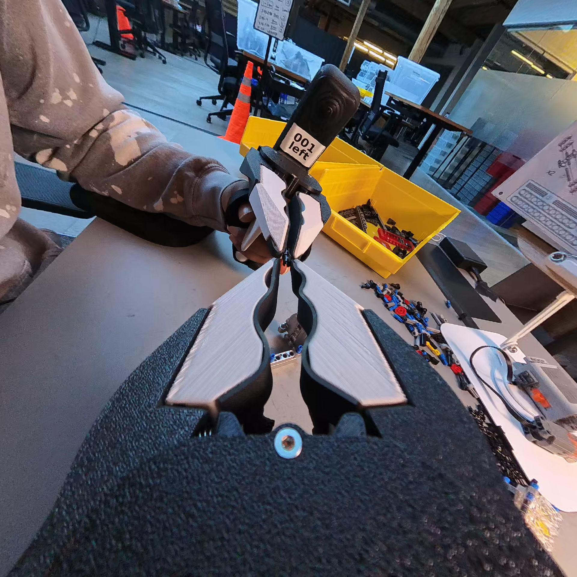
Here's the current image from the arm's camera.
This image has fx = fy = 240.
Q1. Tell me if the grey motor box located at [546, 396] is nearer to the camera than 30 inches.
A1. Yes.

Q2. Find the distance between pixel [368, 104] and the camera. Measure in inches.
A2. The camera is 152.1 inches from pixel [368, 104].

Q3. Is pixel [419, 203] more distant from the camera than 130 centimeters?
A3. No.

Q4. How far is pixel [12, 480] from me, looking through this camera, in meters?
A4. Maybe 0.141 meters.

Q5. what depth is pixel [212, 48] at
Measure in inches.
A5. About 115.7 inches.

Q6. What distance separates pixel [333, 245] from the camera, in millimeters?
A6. It's 461 millimeters away.

